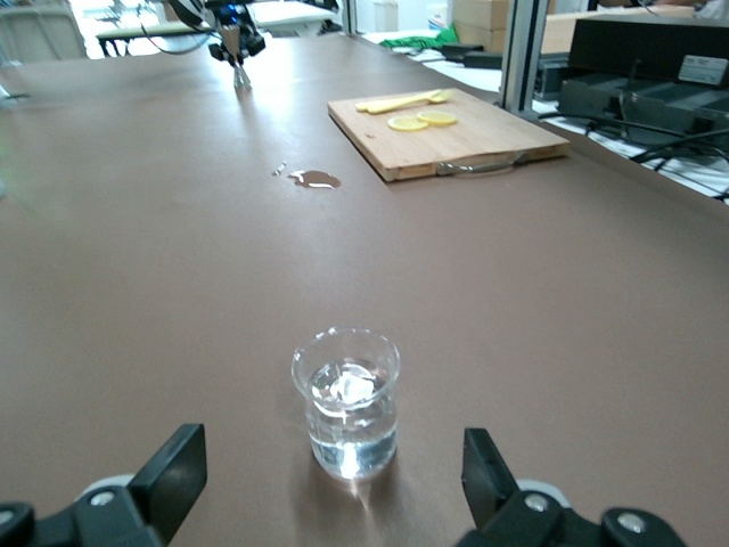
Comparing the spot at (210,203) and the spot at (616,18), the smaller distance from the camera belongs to the spot at (210,203).
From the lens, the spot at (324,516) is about one hundred ninety-nine millimetres away.
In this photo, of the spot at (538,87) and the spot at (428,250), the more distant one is the spot at (538,87).
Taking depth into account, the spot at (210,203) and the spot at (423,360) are three hundred twenty-one millimetres apart.
